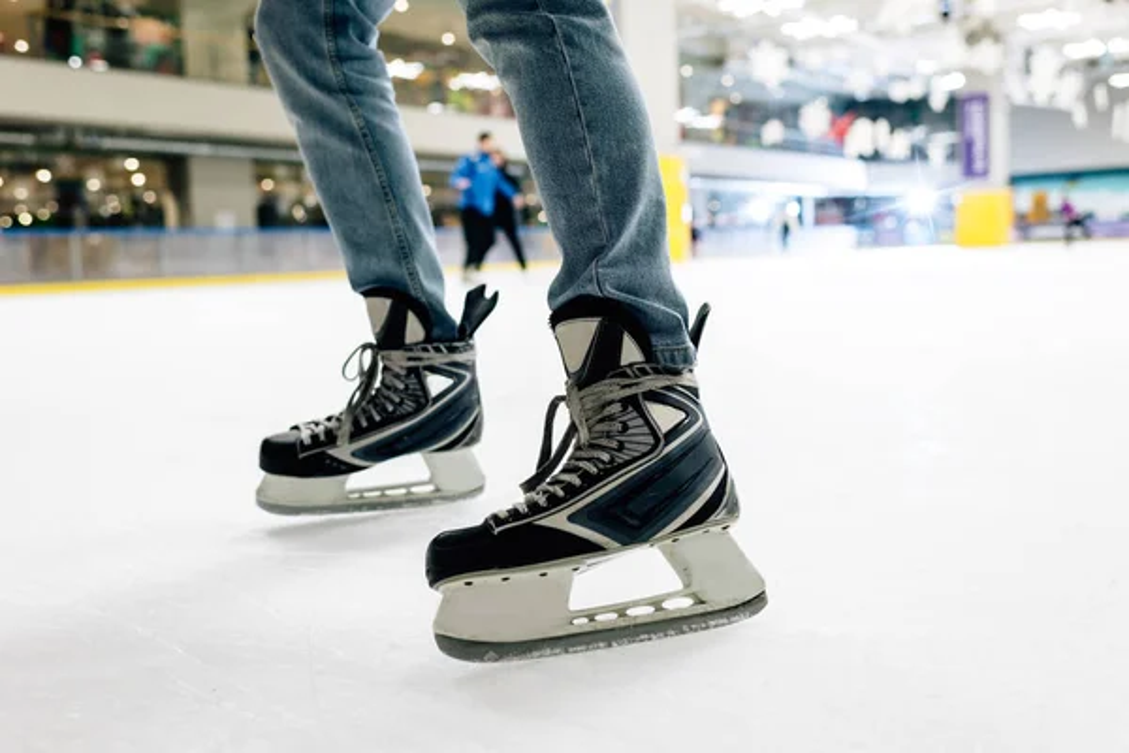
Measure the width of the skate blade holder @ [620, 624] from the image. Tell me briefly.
Side to side, the width of the skate blade holder @ [620, 624] is about 7 centimetres.
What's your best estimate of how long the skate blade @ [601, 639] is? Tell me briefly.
The maximum extent of the skate blade @ [601, 639] is roughly 27 centimetres.
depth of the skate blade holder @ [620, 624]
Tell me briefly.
Seen from the camera, the skate blade holder @ [620, 624] lies at a depth of 132 centimetres.
